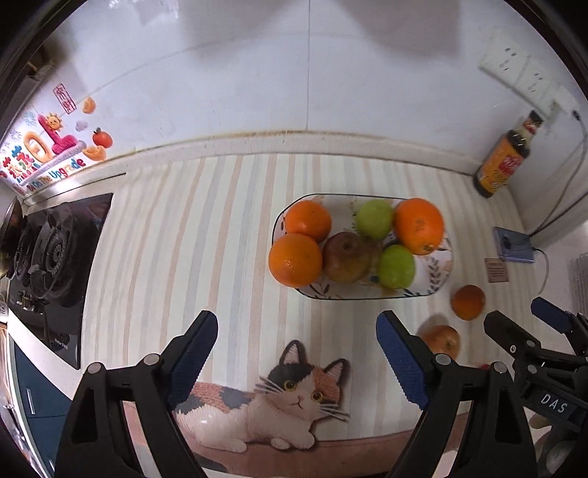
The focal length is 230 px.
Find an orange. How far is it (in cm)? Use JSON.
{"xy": [294, 261], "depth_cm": 24.3}
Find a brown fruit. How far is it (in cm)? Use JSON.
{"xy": [346, 253], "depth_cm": 25.6}
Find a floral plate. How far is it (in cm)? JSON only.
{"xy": [433, 267], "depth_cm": 30.0}
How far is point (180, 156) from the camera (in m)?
0.389
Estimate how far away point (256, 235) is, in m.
0.337
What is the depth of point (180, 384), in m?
0.067
